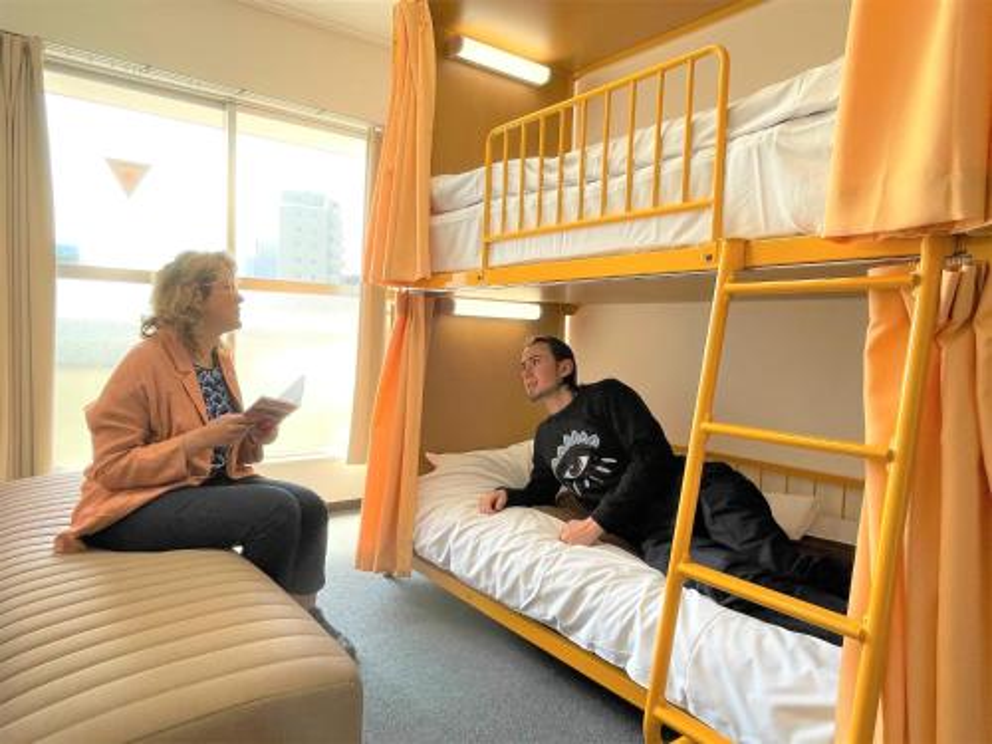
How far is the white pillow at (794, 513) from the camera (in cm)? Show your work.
Edge pixels: (768, 503), (818, 503)
Actual size: about 20.0 cm
Size in the image = 818 - 768 = 50 px
Focal length: about 610 px
Depth = focal length * actual size / size in the image = 610 * 20.0 / 50 = 244.0 cm
